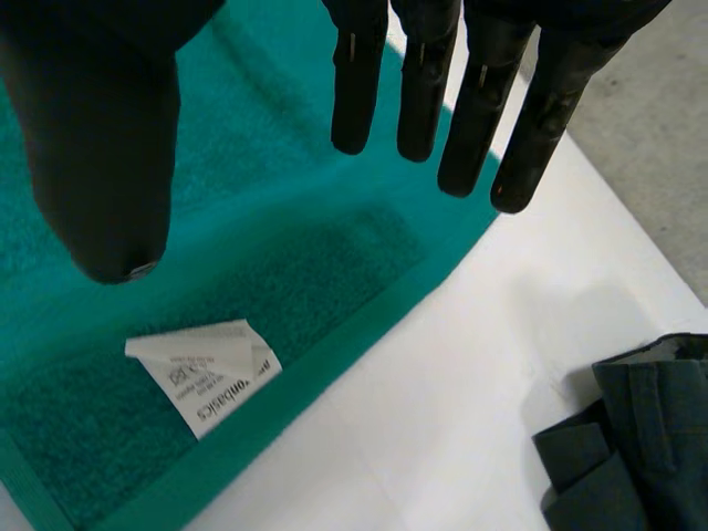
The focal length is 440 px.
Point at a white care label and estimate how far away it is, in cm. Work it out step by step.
Pixel: (210, 367)
Edges: (164, 390), (245, 321)
Span in pixels = sqrt((245 - 164)^2 + (390 - 321)^2) = 106 px
Physical span: about 4.4 cm
Depth = focal length * physical span / span in pixels = 440 * 4.4 / 106 = 18.3 cm
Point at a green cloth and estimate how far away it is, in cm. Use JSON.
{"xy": [301, 238], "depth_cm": 23.9}
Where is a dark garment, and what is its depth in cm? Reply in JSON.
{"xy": [625, 464], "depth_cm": 24.2}
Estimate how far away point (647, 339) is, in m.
0.401
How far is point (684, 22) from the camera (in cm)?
48.2
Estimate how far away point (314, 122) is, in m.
0.292
